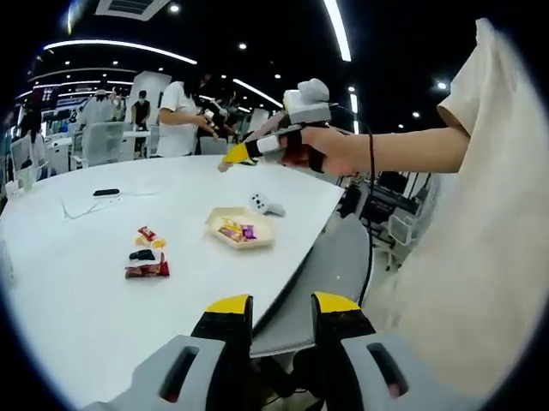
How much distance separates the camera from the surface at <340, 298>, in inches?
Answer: 3.7 inches
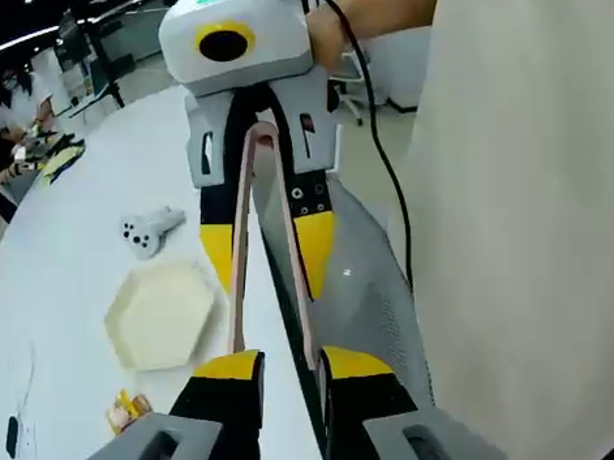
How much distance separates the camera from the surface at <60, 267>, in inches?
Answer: 19.5 inches
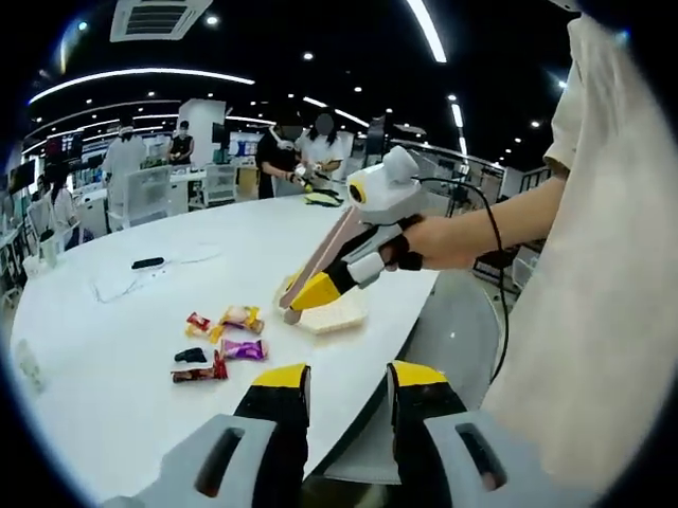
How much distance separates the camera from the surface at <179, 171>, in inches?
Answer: 106.4 inches
